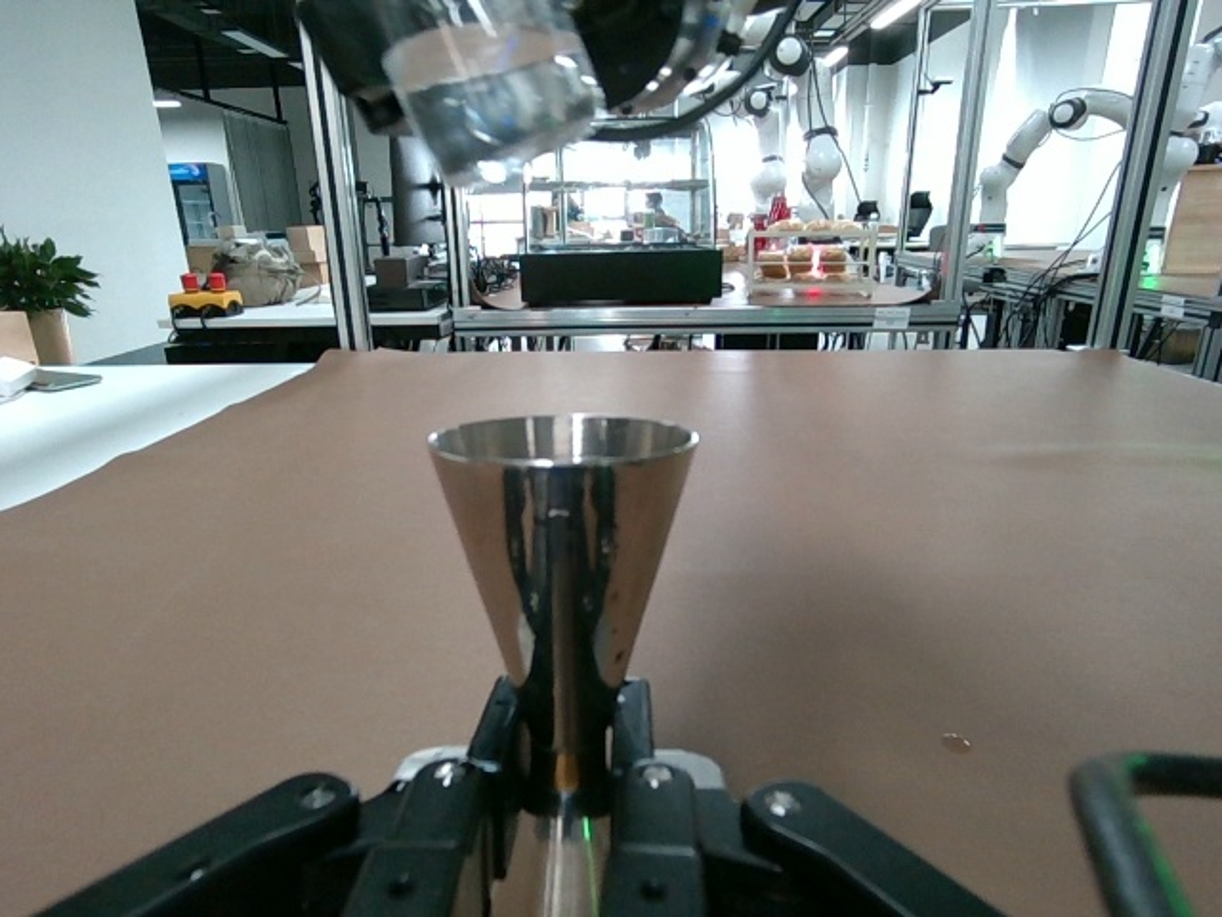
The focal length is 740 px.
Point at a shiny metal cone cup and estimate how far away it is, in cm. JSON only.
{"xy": [562, 501], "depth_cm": 11.0}
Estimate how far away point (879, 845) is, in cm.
10.1
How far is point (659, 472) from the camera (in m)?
0.11
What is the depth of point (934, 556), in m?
0.46
